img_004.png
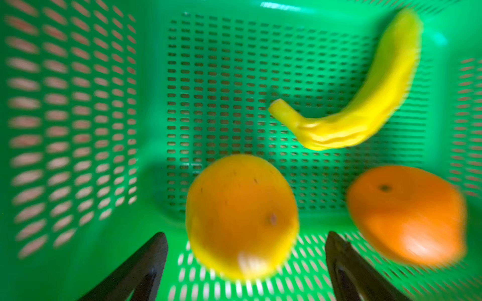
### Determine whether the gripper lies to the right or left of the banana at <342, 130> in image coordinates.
Left.

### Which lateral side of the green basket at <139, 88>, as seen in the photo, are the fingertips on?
Right.

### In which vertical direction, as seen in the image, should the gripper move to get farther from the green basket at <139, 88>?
Down.

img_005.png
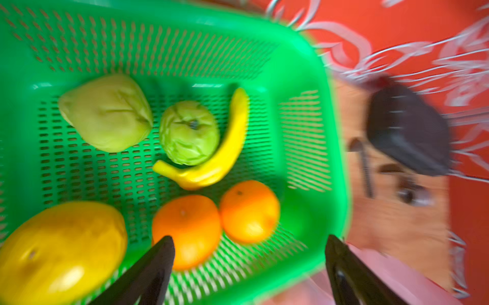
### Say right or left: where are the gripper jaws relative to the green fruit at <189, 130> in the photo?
Right.

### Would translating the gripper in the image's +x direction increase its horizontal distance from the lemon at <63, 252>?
Yes.

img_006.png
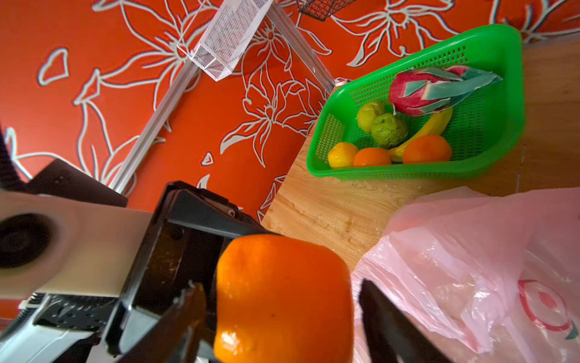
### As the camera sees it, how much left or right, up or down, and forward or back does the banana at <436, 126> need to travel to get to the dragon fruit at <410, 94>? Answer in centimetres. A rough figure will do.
Left: 6cm, up: 5cm and back: 1cm.

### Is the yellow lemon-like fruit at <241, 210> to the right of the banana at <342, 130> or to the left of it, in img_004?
Left.

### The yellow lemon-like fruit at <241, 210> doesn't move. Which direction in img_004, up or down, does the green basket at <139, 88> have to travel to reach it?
Down.

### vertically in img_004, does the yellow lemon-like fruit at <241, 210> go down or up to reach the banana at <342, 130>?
Up.

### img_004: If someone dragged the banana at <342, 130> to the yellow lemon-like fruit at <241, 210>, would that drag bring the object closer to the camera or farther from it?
Closer.

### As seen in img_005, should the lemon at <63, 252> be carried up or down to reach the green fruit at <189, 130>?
Up.

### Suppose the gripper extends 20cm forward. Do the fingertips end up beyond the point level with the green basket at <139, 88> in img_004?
Yes.

